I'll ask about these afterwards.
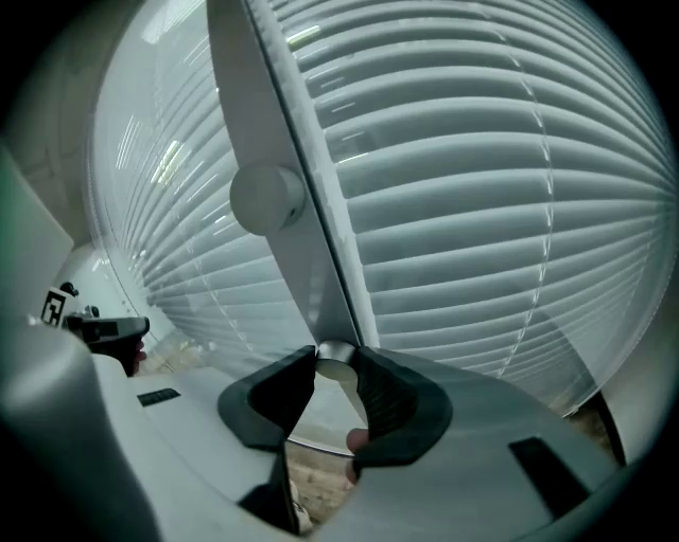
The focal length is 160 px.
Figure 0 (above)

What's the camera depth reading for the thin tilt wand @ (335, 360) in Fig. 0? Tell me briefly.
3.8 in, roughly.
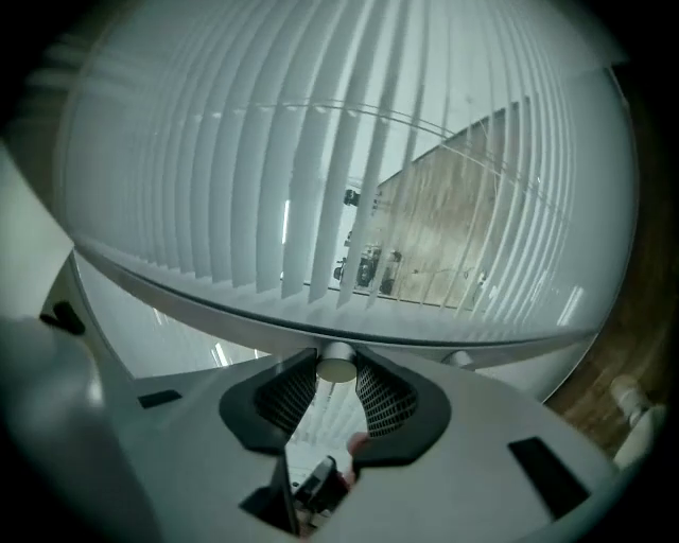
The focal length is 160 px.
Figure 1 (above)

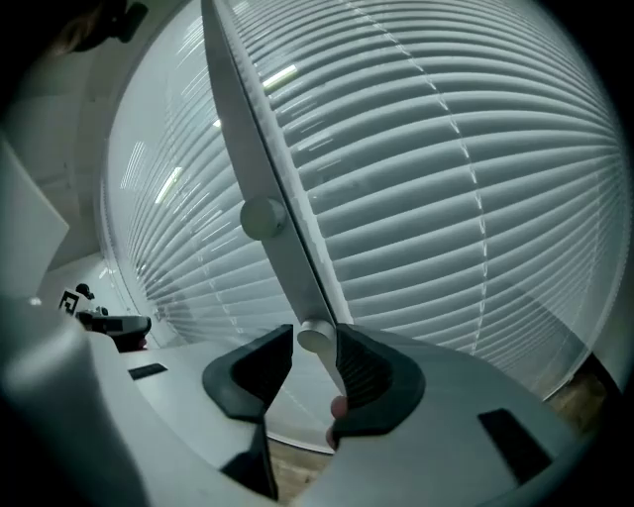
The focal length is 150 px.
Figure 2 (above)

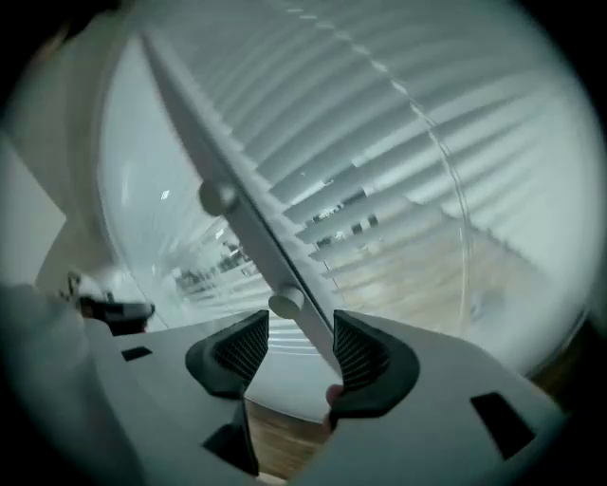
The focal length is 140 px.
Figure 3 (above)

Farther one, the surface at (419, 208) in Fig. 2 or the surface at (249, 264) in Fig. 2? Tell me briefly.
It's the surface at (249, 264) in Fig. 2.
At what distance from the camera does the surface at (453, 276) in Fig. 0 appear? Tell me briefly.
Approximately 3.4 in.
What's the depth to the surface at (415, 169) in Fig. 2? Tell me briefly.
Estimated at 3.4 in.
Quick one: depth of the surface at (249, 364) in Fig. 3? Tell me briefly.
Estimated at 2.6 in.
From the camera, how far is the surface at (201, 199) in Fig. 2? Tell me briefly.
About 6.4 in.
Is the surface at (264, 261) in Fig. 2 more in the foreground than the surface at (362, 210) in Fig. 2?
no
